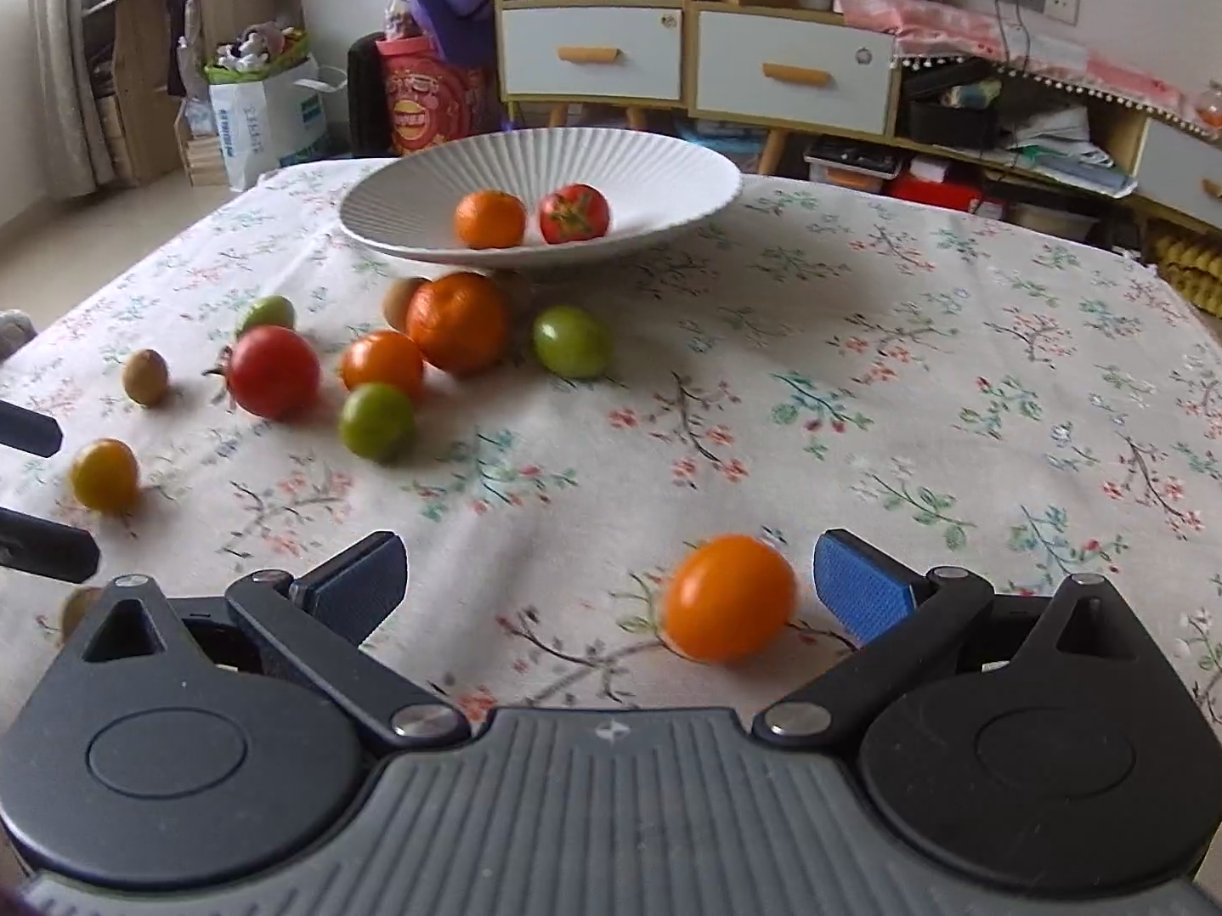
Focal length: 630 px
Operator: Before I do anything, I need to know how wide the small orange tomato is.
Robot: I'd say 1.4in.
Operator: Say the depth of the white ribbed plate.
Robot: 12.7in or so.
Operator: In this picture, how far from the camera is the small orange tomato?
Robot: Estimated at 5.6in.
